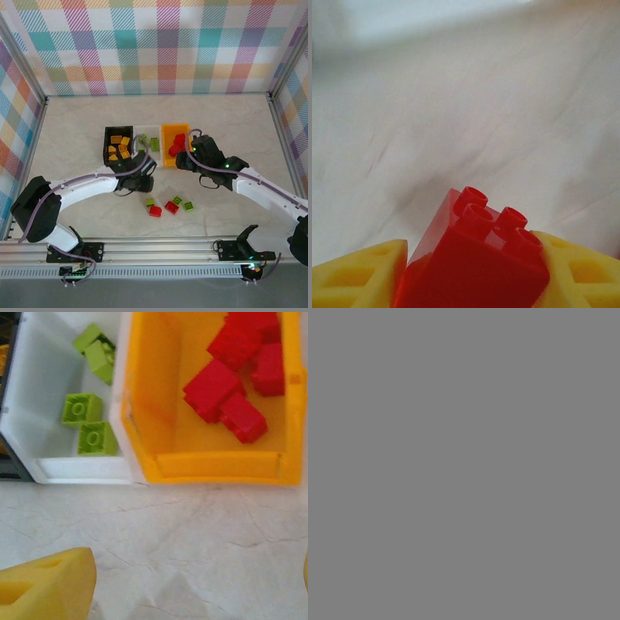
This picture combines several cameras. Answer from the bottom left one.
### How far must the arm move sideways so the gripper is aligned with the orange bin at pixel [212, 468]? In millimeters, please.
Right 12 millimeters.

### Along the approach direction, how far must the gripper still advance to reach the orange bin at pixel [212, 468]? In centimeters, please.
12.0 centimeters.

